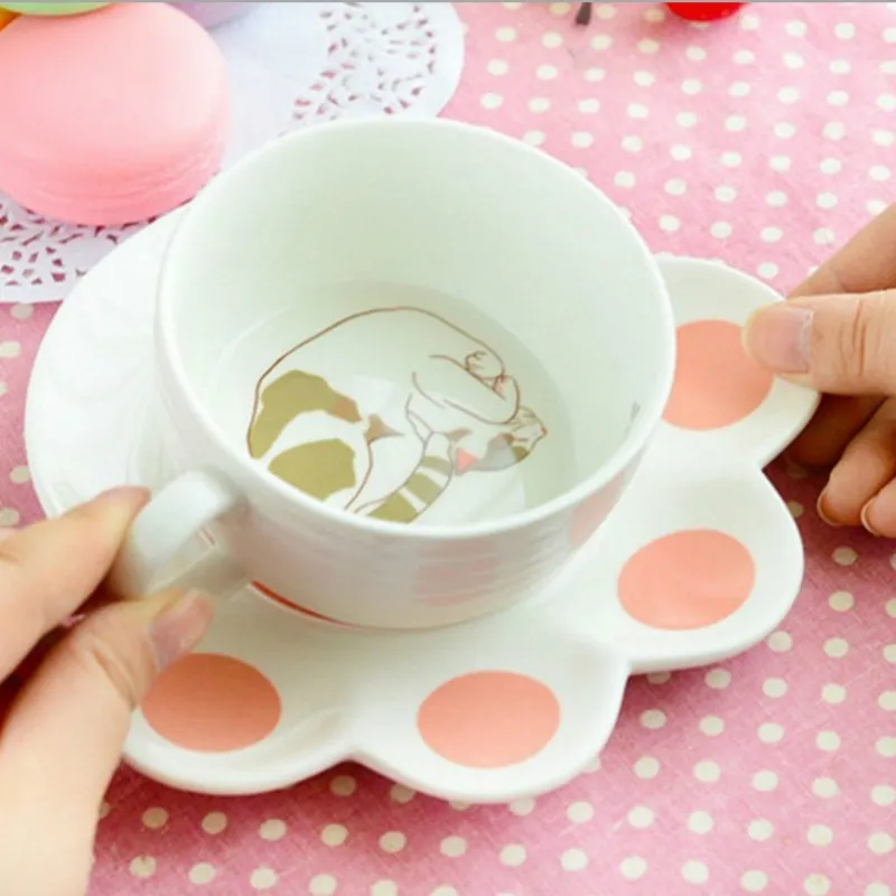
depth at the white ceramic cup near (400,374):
420 millimeters
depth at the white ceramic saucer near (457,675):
380 millimeters
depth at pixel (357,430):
408 millimeters
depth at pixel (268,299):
423 millimeters
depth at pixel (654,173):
467 millimeters
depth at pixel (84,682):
349 millimeters
